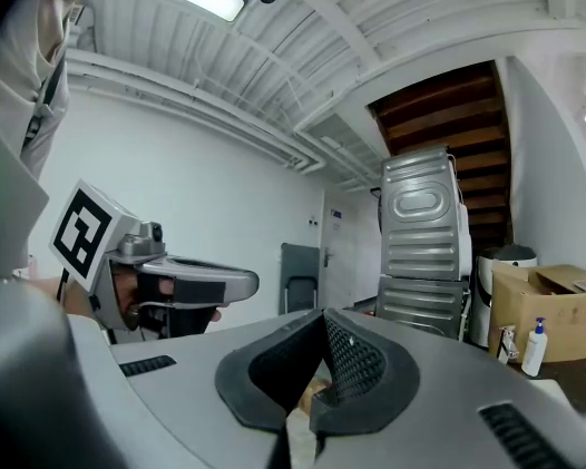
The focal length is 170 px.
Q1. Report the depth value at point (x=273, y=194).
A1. Around 219.2 cm.

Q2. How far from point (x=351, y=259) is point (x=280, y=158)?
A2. Around 221.6 cm.

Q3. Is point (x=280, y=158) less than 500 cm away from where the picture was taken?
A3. Yep.

